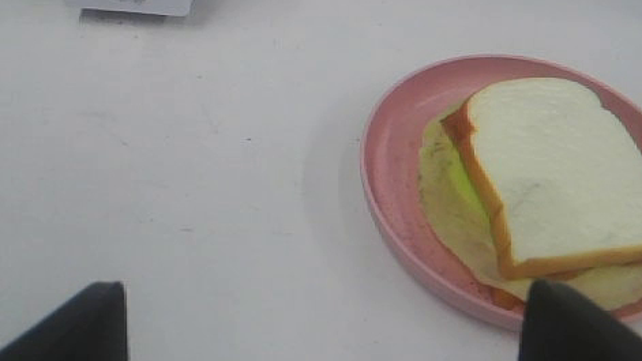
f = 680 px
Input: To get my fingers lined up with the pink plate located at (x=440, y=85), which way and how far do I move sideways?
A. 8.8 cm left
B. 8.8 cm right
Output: B
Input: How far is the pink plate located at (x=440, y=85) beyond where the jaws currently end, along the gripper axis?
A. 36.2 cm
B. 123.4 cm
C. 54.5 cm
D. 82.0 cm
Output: A
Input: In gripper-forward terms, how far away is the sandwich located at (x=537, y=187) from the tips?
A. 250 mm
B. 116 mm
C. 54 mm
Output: A
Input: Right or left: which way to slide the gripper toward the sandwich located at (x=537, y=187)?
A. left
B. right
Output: B
